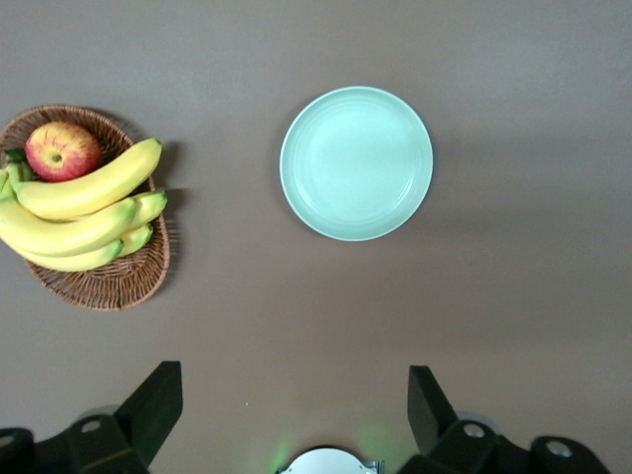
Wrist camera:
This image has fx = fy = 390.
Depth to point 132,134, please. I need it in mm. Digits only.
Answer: 510
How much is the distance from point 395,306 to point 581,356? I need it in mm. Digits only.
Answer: 329
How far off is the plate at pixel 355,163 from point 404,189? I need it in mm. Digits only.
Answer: 75
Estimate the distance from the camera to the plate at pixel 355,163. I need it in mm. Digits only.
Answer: 521
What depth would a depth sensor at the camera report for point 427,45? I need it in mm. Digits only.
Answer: 481
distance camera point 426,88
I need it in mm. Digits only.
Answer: 497
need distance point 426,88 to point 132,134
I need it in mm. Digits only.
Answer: 389
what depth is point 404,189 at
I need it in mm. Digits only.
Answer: 526
